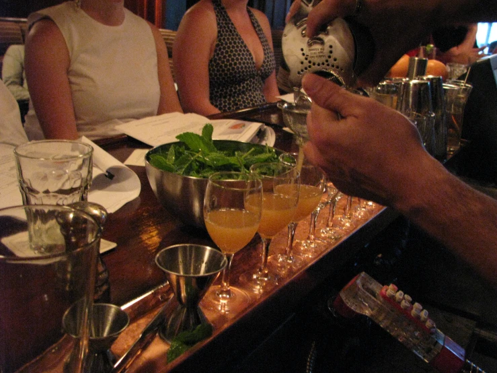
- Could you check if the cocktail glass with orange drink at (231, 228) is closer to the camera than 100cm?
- Yep
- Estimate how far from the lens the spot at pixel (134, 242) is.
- 79.6cm
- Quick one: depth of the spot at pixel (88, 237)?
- 50.3cm
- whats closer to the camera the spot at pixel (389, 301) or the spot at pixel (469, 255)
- The spot at pixel (469, 255)
